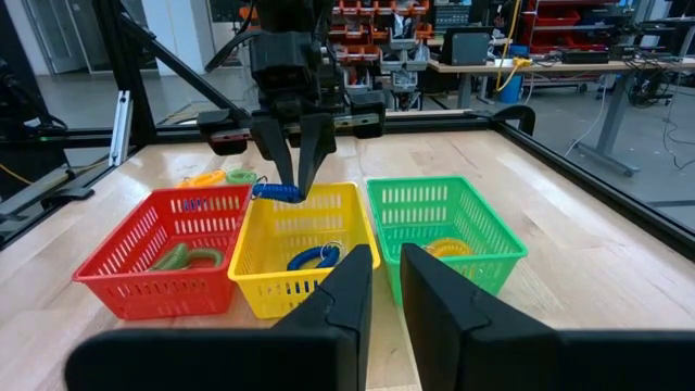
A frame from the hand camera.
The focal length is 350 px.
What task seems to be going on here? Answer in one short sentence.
A robot seems to be sorting coiled bands into baskets.
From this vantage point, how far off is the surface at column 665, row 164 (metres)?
About 2.61 meters.
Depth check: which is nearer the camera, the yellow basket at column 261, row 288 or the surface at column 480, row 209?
The yellow basket at column 261, row 288 is closest.
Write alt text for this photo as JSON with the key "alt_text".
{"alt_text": "Robot grippers over a wooden table with colourful plastic baskets in a workshop"}
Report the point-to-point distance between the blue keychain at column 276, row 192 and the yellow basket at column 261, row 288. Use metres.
Around 0.09 meters, point to point.
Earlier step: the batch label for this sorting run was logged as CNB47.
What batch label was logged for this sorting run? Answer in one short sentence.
The batch label logged was CNB47.
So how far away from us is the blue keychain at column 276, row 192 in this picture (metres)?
0.31 meters from the camera.
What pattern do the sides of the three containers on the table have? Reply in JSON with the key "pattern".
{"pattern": "rows of slotted openings"}
